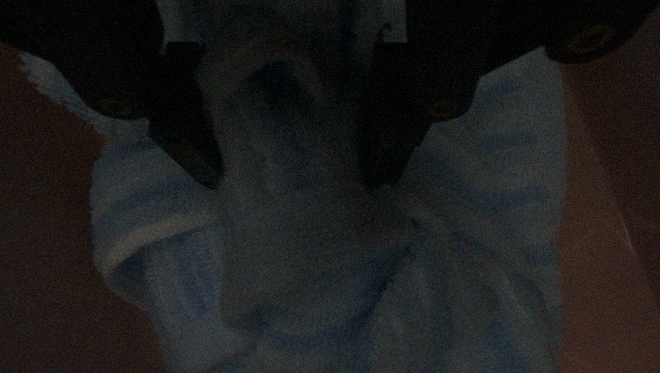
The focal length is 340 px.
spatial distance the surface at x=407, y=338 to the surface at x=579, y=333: 3.4 inches
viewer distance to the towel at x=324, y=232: 3.1 inches
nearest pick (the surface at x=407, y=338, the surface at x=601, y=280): The surface at x=407, y=338
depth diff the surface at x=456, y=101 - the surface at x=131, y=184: -1.3 inches
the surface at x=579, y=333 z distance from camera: 4.9 inches
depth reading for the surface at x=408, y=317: 3.4 inches
